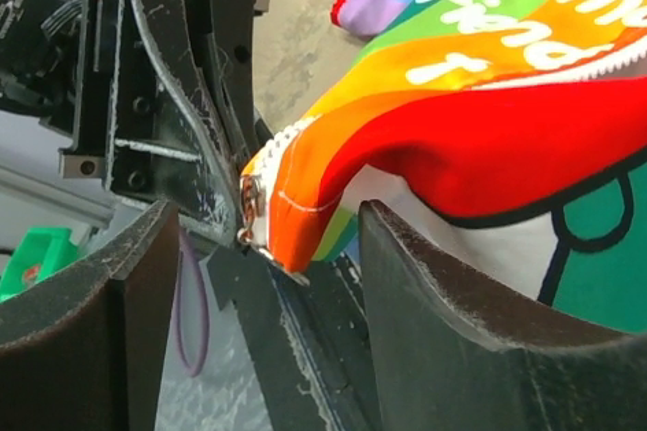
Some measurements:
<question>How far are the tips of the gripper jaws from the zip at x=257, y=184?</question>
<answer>About 0.9 inches</answer>
